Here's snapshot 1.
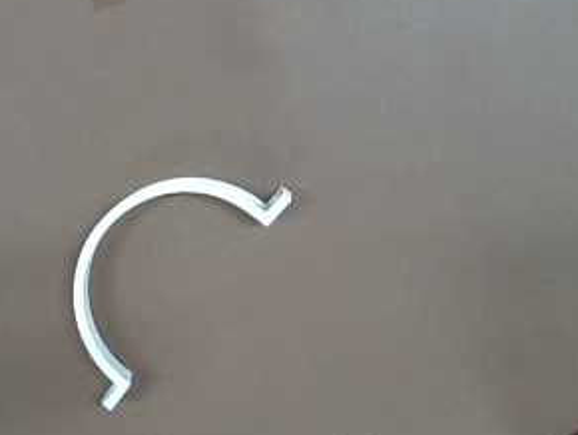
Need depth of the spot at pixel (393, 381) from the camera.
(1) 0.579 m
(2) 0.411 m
(1) 0.579 m
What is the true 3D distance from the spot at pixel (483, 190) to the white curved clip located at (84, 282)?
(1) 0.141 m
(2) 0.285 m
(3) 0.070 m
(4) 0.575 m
(2) 0.285 m
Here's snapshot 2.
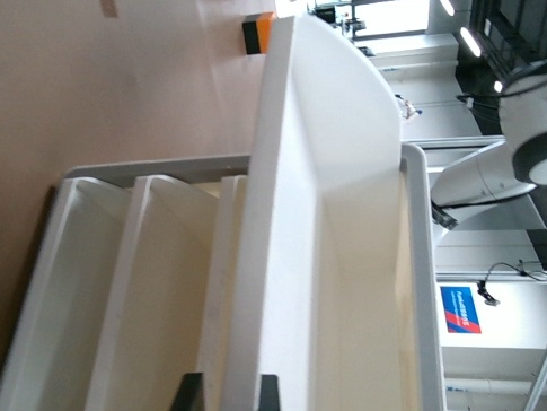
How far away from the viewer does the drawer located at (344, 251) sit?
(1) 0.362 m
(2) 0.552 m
(1) 0.362 m
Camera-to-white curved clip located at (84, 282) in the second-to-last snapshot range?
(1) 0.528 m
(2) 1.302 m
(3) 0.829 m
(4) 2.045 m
(1) 0.528 m
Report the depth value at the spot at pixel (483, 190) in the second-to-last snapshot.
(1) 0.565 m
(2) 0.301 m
(1) 0.565 m
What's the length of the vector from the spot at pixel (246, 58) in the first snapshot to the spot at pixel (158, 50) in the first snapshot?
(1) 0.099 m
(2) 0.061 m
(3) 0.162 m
(2) 0.061 m
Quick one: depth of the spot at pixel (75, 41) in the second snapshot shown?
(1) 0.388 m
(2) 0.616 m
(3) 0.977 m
(1) 0.388 m
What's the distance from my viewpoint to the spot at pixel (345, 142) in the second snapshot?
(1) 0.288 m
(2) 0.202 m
(1) 0.288 m
